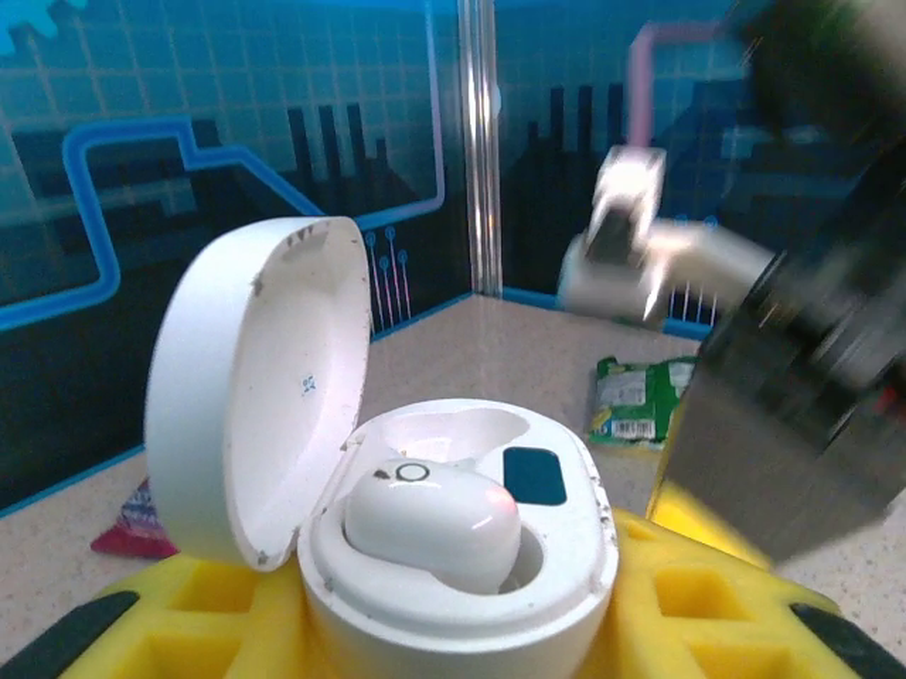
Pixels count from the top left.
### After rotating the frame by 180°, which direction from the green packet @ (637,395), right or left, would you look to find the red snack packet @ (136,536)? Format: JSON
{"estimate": "right"}

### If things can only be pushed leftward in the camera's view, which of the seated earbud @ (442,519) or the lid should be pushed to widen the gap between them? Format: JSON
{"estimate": "the lid"}

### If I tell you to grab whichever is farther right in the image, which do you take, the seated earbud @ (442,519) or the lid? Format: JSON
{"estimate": "the seated earbud"}

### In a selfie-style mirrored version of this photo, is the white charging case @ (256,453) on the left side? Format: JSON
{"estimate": "no"}

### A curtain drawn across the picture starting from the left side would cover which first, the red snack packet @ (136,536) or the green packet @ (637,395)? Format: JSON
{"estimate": "the red snack packet"}

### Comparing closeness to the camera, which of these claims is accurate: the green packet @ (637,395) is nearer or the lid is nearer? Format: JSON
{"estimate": "the lid is nearer"}

